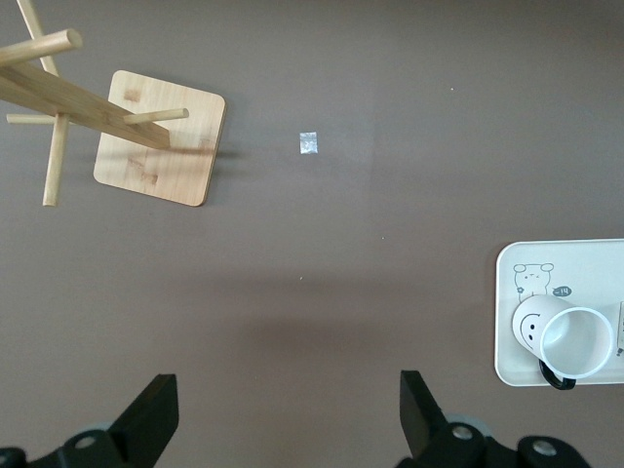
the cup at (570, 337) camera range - 54.6 cm.
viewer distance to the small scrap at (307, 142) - 54.0 cm.
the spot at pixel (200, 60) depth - 53.0 cm.
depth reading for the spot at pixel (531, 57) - 52.8 cm.
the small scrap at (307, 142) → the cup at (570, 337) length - 47.6 cm.
